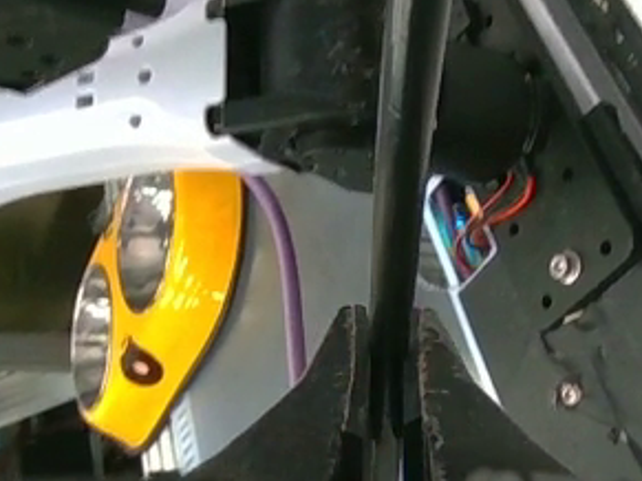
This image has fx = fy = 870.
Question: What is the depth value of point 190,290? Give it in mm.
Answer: 674 mm.

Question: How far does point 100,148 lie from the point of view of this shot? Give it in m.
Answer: 0.358 m.

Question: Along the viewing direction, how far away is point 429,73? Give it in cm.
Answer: 9.1 cm.

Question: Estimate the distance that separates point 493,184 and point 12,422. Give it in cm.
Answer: 220.5 cm.

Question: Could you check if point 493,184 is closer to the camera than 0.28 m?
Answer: No.

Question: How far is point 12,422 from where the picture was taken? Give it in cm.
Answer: 235.6 cm.

